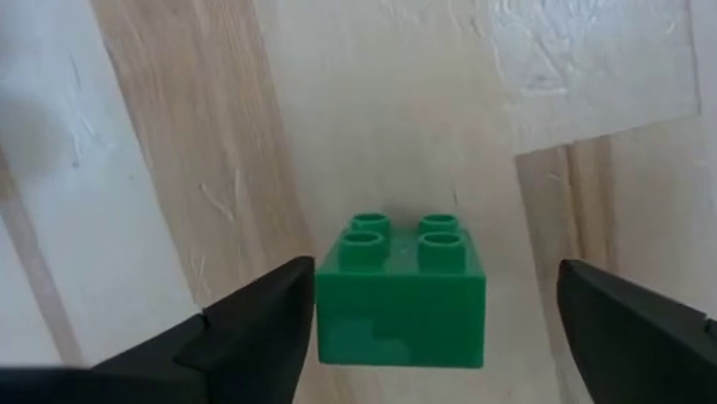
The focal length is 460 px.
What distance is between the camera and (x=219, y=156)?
12.0cm

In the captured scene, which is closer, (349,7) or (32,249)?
(349,7)

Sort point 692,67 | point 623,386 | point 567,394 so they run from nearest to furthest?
point 623,386 < point 692,67 < point 567,394

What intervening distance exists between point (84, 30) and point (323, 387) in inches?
4.37

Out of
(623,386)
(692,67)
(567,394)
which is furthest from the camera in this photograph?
(567,394)

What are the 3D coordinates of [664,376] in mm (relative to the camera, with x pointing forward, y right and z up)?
(67, 47, -27)

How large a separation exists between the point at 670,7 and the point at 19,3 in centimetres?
15.4

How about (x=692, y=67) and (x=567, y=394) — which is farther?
(x=567, y=394)

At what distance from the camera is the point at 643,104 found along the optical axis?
0.337 feet

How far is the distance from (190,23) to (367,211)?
6.2 centimetres

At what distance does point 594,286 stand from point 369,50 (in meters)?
0.071

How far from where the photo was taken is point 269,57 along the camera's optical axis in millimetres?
113

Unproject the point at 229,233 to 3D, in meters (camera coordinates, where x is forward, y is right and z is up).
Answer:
(0.124, -0.034, -0.008)

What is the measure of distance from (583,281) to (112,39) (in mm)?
122

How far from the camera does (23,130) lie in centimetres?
12.6

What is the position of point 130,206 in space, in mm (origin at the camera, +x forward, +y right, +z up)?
(127, -60, -1)

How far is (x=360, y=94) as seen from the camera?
112 millimetres

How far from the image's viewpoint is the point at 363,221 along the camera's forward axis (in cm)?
10.6

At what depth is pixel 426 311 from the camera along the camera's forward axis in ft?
0.284

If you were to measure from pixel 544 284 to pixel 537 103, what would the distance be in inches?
1.81

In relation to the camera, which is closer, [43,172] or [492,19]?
[492,19]

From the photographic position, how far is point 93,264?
5.20 inches

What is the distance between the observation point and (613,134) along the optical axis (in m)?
0.105
